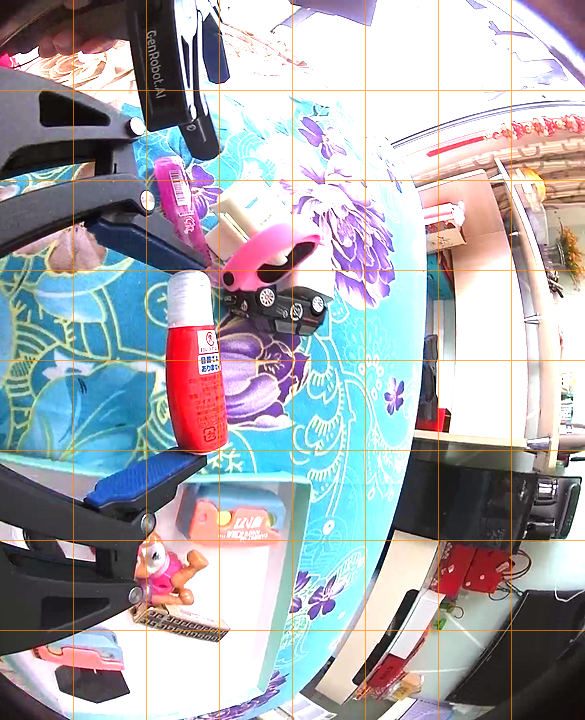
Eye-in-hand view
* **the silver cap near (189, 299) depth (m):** 0.10
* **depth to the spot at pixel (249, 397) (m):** 0.18
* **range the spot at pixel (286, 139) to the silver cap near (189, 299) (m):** 0.23
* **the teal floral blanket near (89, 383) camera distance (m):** 0.12
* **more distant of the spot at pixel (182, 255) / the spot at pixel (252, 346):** spot at pixel (252, 346)
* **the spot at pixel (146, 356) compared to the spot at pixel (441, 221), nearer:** spot at pixel (146, 356)
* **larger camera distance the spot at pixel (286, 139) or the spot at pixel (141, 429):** spot at pixel (286, 139)
